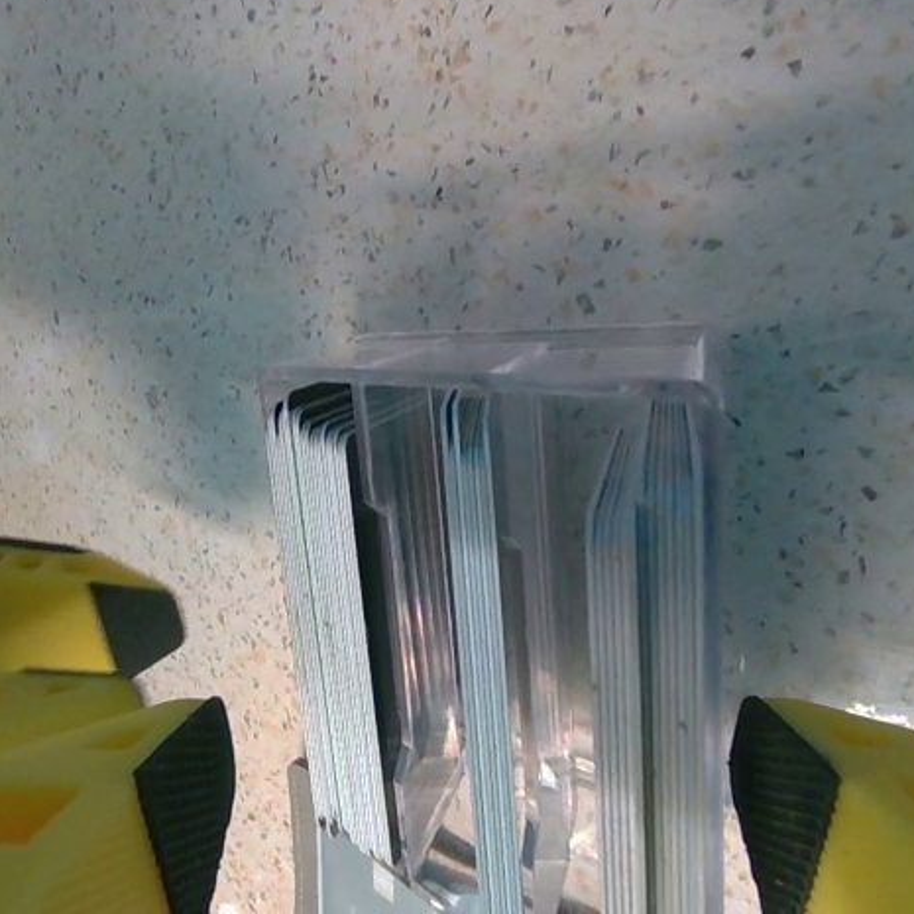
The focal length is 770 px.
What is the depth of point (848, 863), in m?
0.066
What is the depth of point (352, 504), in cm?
13.3
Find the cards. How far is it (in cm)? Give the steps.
Pixel: (331, 620)
Edge pixels: (306, 387), (345, 831)
Size in the image = sqrt((345 - 306)^2 + (831 - 387)^2) = 446 px
True size ≈ 8.8 cm
Distance = focal length * true size / size in the image = 770 * 8.8 / 446 = 15.2 cm
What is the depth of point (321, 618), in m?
0.141
